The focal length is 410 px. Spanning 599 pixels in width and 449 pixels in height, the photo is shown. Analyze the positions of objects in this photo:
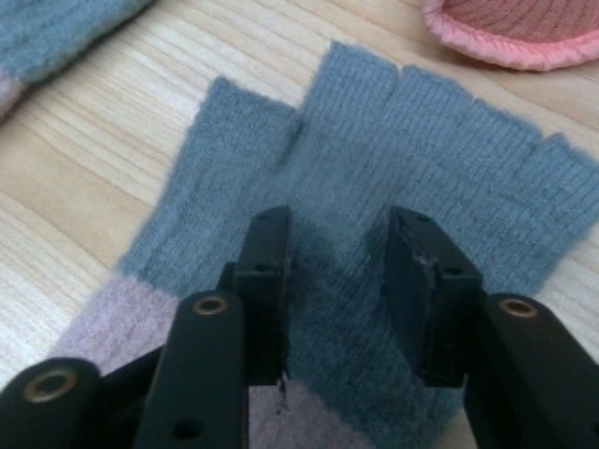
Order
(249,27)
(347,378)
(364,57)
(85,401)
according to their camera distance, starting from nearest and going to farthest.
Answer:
(85,401) < (347,378) < (364,57) < (249,27)

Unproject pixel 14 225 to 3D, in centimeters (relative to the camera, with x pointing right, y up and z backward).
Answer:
(-8.6, 0.0, -12.2)

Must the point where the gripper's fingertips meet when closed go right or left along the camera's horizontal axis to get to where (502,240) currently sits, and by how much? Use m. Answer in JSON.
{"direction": "right", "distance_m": 0.039}

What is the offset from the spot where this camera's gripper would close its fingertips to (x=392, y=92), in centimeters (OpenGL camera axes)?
(1.7, 4.4, -0.2)

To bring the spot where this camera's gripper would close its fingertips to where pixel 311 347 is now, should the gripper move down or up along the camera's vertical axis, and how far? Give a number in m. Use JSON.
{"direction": "down", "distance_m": 0.020}

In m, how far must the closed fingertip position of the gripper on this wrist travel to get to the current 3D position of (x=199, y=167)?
0.046

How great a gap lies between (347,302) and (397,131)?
0.047 m

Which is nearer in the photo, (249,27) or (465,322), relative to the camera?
(465,322)

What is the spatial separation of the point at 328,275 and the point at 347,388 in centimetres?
2.5

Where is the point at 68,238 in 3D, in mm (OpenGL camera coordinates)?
(-69, -4, -121)

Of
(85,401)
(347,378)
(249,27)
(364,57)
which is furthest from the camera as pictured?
(249,27)

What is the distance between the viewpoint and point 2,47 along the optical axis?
5.05 inches

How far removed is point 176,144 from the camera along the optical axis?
13.2 cm

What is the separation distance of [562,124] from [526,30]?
0.032 meters

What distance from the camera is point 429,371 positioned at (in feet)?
0.230

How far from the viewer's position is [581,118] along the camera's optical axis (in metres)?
0.134

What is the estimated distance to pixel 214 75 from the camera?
141 mm

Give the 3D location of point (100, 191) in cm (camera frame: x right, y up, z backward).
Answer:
(-6.2, 1.0, -12.6)

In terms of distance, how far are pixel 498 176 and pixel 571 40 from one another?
0.071 meters

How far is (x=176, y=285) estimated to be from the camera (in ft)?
0.336

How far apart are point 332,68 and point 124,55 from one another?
7.7 centimetres

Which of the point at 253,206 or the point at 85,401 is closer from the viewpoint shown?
the point at 85,401

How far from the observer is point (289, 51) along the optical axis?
14.5 cm

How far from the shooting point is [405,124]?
10.8 centimetres

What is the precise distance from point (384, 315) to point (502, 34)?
0.335 ft

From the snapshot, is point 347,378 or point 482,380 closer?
point 482,380

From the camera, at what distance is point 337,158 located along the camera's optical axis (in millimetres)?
104
